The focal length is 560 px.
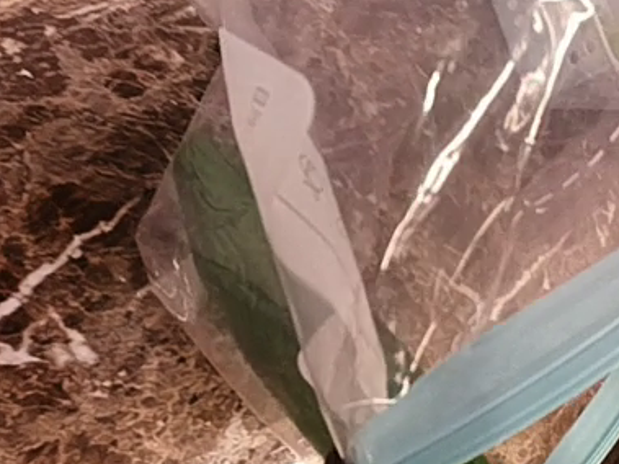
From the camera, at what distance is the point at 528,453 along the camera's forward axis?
294 millimetres

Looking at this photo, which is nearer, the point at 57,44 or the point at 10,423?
the point at 10,423

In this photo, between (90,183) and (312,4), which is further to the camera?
(312,4)

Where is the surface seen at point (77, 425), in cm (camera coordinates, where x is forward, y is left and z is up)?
(20.4, 9.3, -7.9)

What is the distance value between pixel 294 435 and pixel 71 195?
142 mm

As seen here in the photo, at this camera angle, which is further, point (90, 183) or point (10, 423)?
point (90, 183)

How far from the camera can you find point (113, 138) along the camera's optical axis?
0.778 ft

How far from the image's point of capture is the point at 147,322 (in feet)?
0.742

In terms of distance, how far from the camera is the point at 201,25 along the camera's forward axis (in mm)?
269

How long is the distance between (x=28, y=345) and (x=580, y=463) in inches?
7.79

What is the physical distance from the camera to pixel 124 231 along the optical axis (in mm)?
231

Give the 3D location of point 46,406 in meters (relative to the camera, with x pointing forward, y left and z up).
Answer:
(0.200, 0.104, -0.071)

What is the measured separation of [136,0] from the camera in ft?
0.839

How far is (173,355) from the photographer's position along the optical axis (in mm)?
228

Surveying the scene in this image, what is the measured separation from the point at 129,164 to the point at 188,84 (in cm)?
5.1

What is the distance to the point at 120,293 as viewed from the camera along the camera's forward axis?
0.224 meters

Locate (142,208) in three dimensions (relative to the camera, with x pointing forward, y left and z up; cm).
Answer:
(23.6, 7.2, 0.9)

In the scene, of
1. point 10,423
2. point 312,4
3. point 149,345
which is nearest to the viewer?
point 10,423

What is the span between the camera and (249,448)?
0.760ft

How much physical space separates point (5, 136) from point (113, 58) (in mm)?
64

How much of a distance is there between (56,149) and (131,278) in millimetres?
64

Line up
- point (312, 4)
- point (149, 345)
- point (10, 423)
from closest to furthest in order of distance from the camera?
1. point (10, 423)
2. point (149, 345)
3. point (312, 4)

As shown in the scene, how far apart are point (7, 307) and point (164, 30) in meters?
0.151
